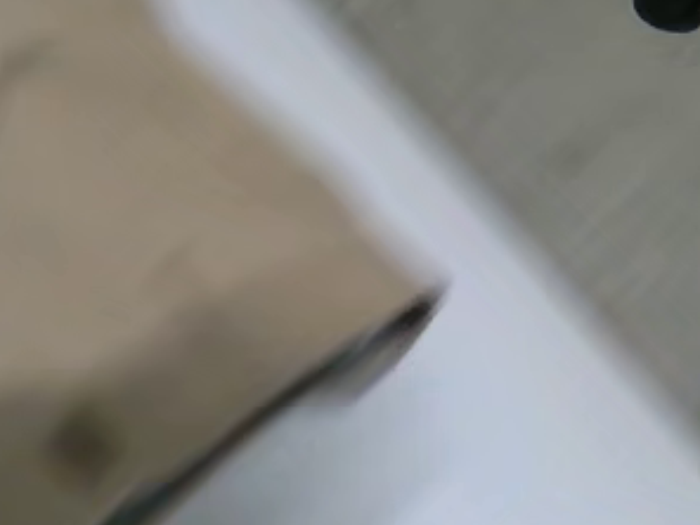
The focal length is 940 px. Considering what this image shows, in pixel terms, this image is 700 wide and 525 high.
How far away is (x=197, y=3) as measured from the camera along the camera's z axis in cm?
55.5

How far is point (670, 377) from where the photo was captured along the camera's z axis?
634 mm

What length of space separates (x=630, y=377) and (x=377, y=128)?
0.24 m

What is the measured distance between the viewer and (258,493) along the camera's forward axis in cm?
31.7

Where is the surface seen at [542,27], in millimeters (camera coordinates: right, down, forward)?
(131, -160, 633)

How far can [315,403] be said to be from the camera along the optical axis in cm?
37.0

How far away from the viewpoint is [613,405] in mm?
567

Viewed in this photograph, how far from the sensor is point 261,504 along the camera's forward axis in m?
0.32

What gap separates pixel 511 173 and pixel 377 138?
11.6 cm

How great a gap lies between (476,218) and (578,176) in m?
0.08

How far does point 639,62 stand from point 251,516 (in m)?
0.43

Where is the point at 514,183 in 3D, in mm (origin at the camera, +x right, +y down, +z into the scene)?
(117, -56, 662)

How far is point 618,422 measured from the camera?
55.3 cm

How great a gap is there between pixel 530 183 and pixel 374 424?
0.32 m

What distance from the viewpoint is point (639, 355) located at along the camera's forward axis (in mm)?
641

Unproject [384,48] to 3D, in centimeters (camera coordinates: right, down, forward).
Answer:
(2.6, -15.8, 69.2)

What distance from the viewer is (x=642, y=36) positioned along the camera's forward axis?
603mm
